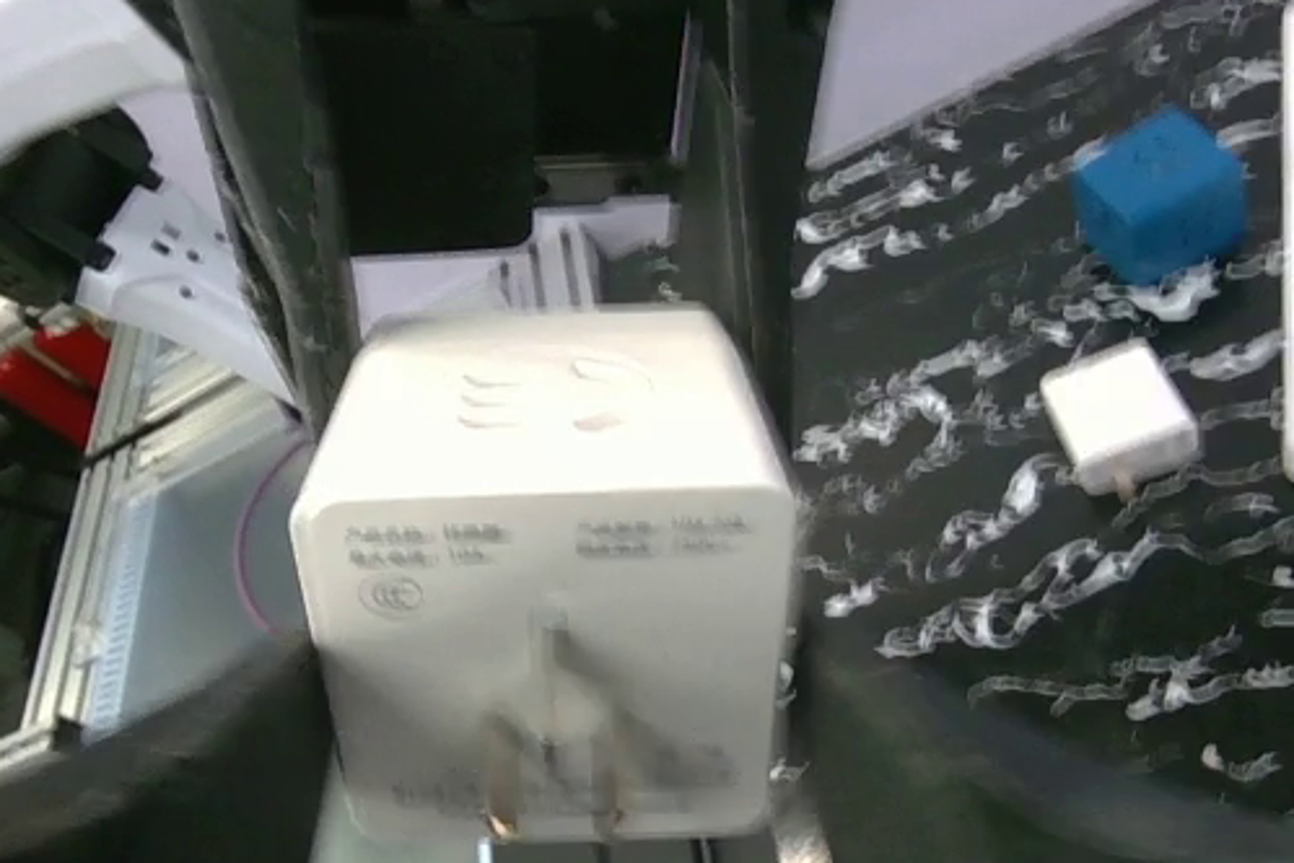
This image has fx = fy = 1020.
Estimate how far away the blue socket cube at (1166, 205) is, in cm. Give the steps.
Real size: about 7.9 cm
Opposite edges: (1121, 138), (1203, 261)
Size in pixels = sqrt((1203 - 1121)^2 + (261 - 138)^2) = 148 px
Distance = focal length * real size / size in pixels = 1020 * 7.9 / 148 = 54.4 cm
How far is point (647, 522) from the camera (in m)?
0.12
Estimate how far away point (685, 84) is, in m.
0.20
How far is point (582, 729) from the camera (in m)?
0.13
